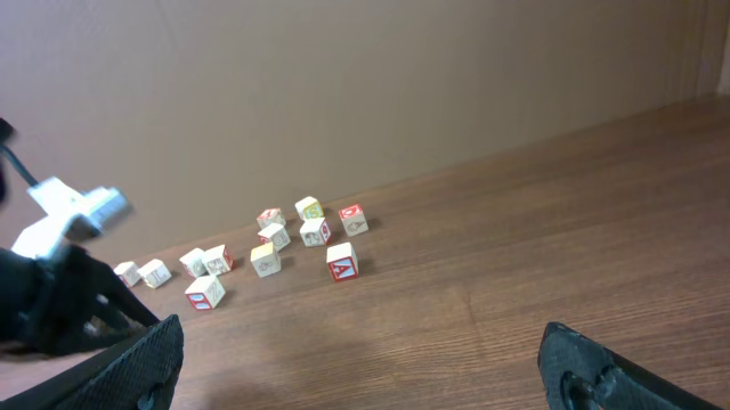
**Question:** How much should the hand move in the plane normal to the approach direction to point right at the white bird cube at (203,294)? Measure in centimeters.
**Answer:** Shift 19.4 cm left and 21.5 cm down.

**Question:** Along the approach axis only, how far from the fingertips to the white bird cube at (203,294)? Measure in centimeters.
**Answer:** 28.8 cm along the approach axis.

